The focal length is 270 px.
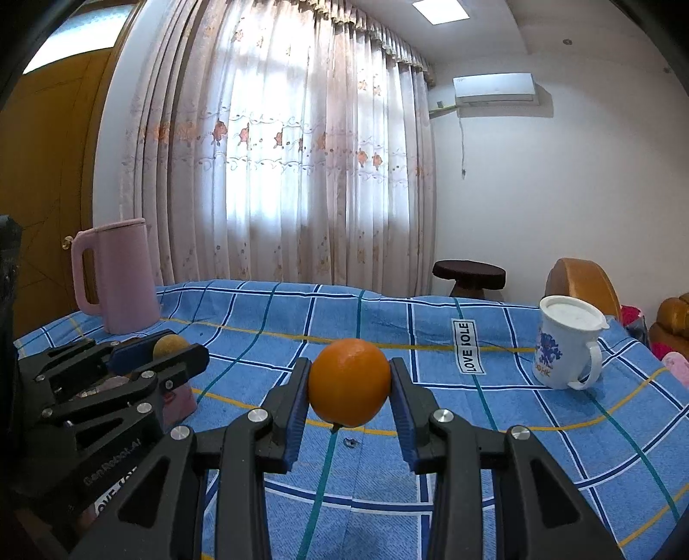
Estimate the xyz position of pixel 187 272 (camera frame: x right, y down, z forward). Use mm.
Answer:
(-688, -102, 989)

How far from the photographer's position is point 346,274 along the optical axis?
165.3 centimetres

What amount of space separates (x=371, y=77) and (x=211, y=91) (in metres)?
1.239

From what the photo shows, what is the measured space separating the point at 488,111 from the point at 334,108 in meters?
1.580

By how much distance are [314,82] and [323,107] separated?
20.1cm

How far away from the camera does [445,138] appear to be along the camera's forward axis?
2.121 m

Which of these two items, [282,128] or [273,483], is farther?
[282,128]

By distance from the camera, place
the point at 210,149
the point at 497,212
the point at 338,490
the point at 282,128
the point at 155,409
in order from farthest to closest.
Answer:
the point at 497,212, the point at 282,128, the point at 210,149, the point at 338,490, the point at 155,409

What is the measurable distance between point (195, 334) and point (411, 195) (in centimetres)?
205.1

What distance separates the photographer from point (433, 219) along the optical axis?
2.294 meters

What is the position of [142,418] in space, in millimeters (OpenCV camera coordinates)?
(-77, 46, 69)

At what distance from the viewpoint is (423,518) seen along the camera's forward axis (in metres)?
0.125

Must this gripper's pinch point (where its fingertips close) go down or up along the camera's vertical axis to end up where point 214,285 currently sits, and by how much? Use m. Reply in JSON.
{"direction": "up", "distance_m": 0.058}

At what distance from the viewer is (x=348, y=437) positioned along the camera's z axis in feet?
0.686

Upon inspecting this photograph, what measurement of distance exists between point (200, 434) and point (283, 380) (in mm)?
229

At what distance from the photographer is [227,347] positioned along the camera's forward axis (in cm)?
36.0

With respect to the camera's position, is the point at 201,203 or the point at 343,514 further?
the point at 201,203

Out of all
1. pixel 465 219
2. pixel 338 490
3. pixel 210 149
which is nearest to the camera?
pixel 338 490

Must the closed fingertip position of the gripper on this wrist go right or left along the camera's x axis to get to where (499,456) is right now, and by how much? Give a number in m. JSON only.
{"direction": "right", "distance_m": 0.044}

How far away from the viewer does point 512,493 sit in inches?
1.74

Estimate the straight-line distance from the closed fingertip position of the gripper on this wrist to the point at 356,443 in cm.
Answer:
11.5

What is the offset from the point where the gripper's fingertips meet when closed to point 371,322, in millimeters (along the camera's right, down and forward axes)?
(34, 0, 251)

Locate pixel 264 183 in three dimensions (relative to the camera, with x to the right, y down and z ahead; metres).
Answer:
(-0.417, -0.567, 1.198)

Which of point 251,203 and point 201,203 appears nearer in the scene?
point 201,203

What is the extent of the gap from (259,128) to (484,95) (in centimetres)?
199.8

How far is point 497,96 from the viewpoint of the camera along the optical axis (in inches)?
61.09

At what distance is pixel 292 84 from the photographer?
3.651 feet
